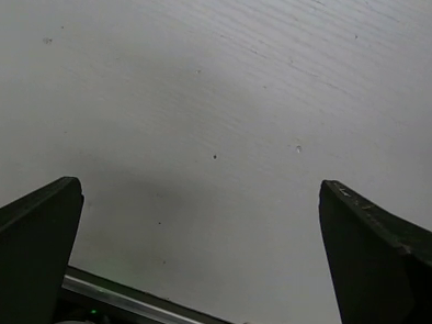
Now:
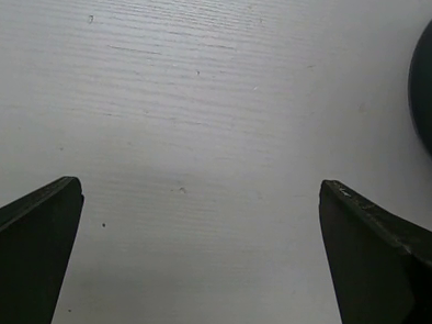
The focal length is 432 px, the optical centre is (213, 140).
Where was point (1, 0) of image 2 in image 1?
out of view
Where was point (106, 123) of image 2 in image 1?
[249, 60]
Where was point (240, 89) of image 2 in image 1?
[391, 67]
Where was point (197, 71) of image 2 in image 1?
[355, 35]
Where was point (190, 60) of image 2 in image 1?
[352, 22]
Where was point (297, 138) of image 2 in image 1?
[429, 135]
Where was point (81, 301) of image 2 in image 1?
[172, 218]
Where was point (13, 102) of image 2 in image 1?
[168, 12]
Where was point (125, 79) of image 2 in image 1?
[282, 21]
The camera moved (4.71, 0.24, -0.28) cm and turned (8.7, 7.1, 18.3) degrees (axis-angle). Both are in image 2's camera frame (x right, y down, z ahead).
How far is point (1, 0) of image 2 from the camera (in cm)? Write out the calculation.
Match in image 1: out of view, so can't triangulate
Depth ~ 26.0 cm
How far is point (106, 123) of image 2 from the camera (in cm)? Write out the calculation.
Match in image 1: (249, 60)
Lens distortion: small
With the camera's turn undone = (249, 60) rotated by (-8.7, -7.1, -18.3) degrees = (180, 127)
Shift in x = 180 - 106 = 74 px
Pixels from centre = 180 - 213 = -33 px
Depth = (focal length * move right - pixels from centre * move ahead) / shift = (432 * 4.71 - (-33) * (-0.28)) / 74 = (2034.72 - 9.24) / 74 = 2025.48 / 74 = 27.4 cm
